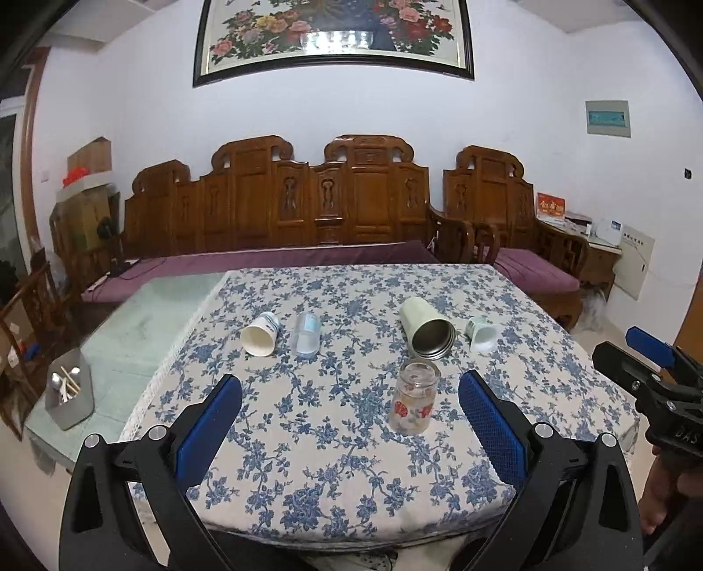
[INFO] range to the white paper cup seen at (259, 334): 0.5 m
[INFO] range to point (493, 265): 1.2 m
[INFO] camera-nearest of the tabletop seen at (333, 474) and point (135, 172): The tabletop seen at (333, 474)
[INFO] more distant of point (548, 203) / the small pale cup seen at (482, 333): Point (548, 203)
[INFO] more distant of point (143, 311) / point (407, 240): Point (407, 240)
